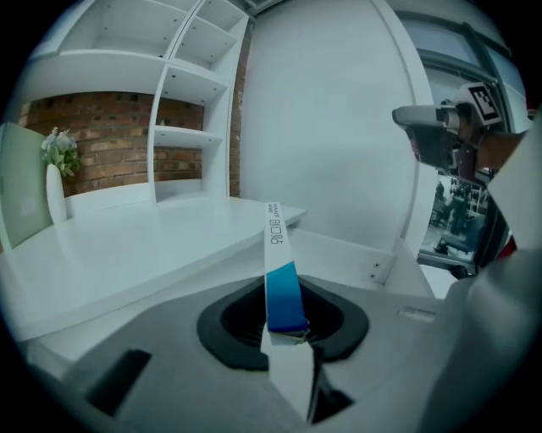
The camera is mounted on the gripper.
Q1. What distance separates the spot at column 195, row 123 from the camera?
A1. roughly 0.578 m

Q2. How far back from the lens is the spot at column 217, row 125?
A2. roughly 0.479 m

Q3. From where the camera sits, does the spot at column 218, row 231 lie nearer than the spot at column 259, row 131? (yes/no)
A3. yes

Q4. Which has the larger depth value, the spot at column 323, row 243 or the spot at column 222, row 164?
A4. the spot at column 222, row 164

